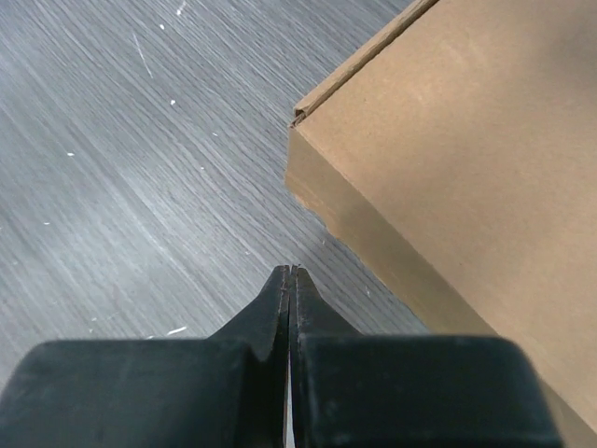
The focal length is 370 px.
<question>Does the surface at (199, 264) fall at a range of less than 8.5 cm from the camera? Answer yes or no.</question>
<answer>No.</answer>
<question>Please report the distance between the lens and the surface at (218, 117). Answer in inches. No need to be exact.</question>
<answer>9 in.</answer>
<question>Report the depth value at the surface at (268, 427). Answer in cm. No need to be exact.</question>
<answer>6 cm.</answer>
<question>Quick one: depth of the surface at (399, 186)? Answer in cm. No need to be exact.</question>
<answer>14 cm.</answer>
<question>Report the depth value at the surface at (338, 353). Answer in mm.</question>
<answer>33 mm.</answer>
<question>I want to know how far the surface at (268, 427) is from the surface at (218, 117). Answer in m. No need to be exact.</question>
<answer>0.19 m.</answer>
